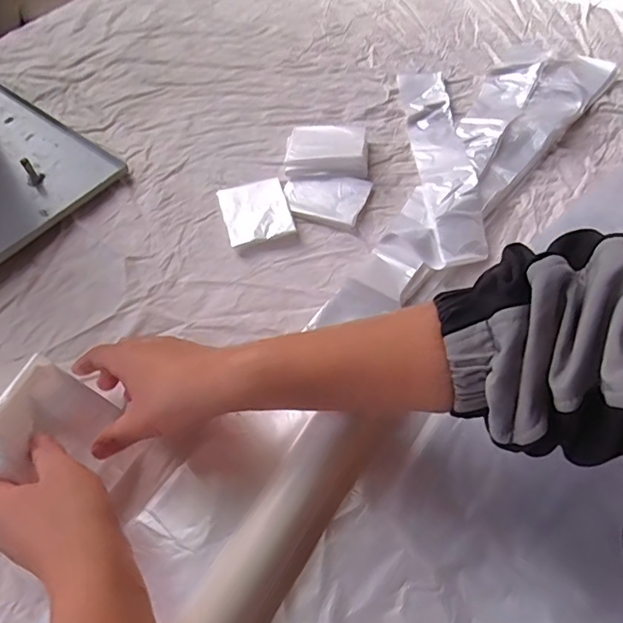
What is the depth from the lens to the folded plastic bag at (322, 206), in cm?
52.4
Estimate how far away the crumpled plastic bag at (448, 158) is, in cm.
54.5
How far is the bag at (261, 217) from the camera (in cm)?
51.4
